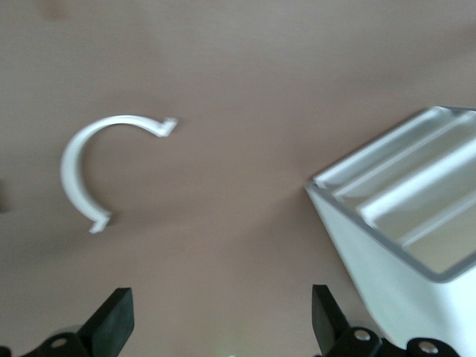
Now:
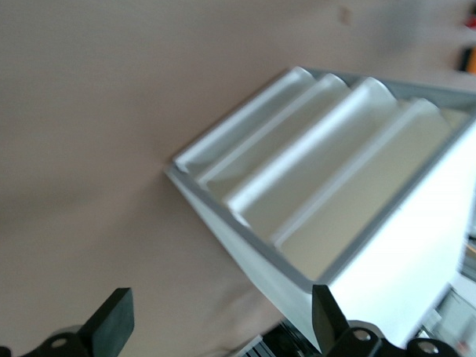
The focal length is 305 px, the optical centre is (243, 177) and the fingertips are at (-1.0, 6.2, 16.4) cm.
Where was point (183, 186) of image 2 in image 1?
[319, 198]
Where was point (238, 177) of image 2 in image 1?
[368, 195]
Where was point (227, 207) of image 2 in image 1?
[359, 213]
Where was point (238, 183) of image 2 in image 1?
[370, 197]
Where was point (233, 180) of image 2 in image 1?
[365, 196]
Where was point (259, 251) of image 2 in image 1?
[387, 247]
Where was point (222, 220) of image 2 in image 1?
[353, 223]
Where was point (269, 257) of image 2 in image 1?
[396, 253]
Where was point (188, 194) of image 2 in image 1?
[322, 205]
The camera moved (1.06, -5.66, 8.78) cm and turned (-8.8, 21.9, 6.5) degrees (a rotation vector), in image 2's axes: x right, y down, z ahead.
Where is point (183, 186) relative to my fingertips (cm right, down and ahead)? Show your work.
Match in image 1: (319, 198)
Lens distortion: small
Without the rotation = (319, 198) rotated by (8.8, -21.9, -6.5) degrees = (200, 149)
Disparity in y = 149 - 186 = -37 px
Pixels from centre = 149 - 177 = -28 px
Depth = (focal length * move down - pixels from centre * move ahead) / disparity = (305 * (-5.66) - (-28) * 8.78) / (-37) = (-1726.3 - (-245.84)) / (-37) = -1480.46 / (-37) = 40.0 cm
Right of the camera = (x - centre x) * depth / focal length = (183 - 243) * 40.0 / 305 = -7.9 cm
Down from the camera = (y - centre y) * depth / focal length = (186 - 177) * 40.0 / 305 = 1.2 cm
From the fingertips = (right, down, depth) - fingertips = (-7.9, 1.2, 40.0) - (-1.0, 6.2, 16.4) = (-6.9, -5.0, 23.6) cm
Between the fingers? no
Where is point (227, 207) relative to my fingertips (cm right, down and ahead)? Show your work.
Match in image 1: (359, 213)
Lens distortion: small
Without the rotation = (359, 213) rotated by (8.8, -21.9, -6.5) degrees = (238, 159)
Disparity in y = 159 - 207 = -48 px
Pixels from centre = 159 - 177 = -18 px
Depth = (focal length * move down - pixels from centre * move ahead) / disparity = (305 * (-5.66) - (-18) * 8.78) / (-48) = (-1726.3 - (-158.04)) / (-48) = -1568.26 / (-48) = 32.7 cm
Right of the camera = (x - centre x) * depth / focal length = (227 - 243) * 32.7 / 305 = -1.7 cm
Down from the camera = (y - centre y) * depth / focal length = (207 - 177) * 32.7 / 305 = 3.2 cm
From the fingertips = (right, down, depth) - fingertips = (-1.7, 3.2, 32.7) - (-1.0, 6.2, 16.4) = (-0.7, -3.0, 16.3) cm
Between the fingers? no
